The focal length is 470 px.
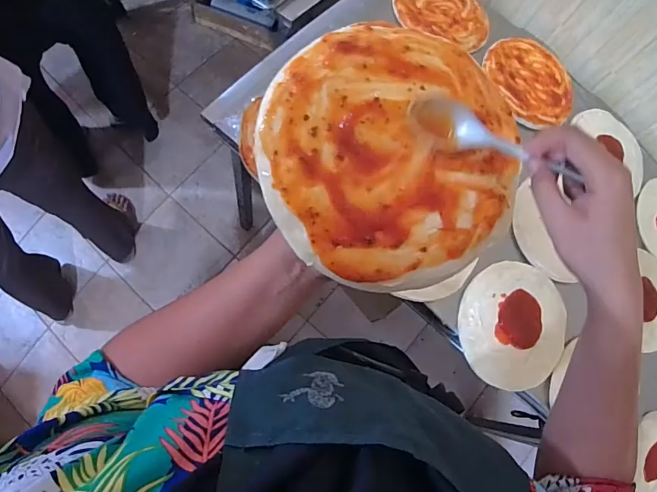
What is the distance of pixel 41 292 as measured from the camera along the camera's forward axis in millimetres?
1162

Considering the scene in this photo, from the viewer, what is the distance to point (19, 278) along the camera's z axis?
1.03 meters

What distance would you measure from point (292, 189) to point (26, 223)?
4.754ft

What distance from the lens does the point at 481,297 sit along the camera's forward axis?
697 mm

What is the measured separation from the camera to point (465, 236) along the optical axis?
0.34 metres

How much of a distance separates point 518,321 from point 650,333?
292 mm

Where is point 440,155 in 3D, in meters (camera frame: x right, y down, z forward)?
(0.082, -0.067, 0.334)

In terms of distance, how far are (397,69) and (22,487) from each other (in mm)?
350

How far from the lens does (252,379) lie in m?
0.29

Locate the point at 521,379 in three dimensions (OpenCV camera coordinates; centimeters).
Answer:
(30.3, 21.2, 67.3)

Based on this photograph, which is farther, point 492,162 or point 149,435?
point 492,162

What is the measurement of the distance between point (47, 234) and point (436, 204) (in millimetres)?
1490

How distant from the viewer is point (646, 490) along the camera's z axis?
70.9 centimetres

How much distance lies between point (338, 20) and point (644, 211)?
72.1cm

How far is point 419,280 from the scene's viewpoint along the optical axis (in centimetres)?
34.3

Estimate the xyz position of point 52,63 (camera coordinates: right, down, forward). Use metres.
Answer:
(-1.162, -0.761, 1.602)

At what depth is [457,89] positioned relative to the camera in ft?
1.10

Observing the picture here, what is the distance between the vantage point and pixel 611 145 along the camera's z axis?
81.1 cm

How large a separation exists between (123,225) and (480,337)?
1009mm
